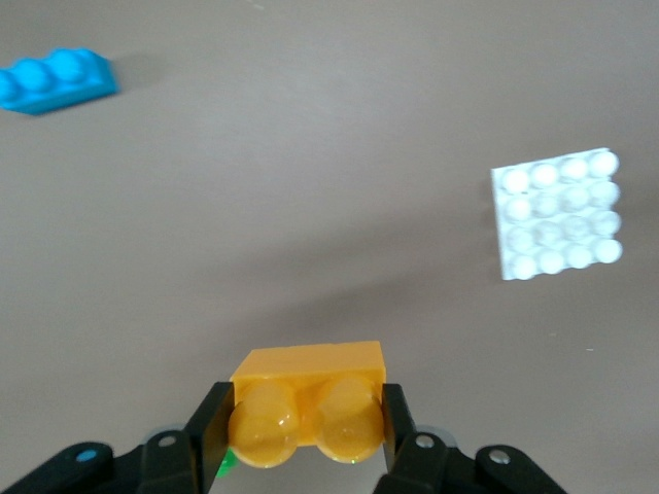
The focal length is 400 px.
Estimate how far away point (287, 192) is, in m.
0.427
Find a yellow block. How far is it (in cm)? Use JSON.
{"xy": [307, 404], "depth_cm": 15.6}
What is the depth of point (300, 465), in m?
0.498
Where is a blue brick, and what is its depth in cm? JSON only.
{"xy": [55, 83], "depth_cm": 35.4}
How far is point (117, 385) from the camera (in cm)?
46.5
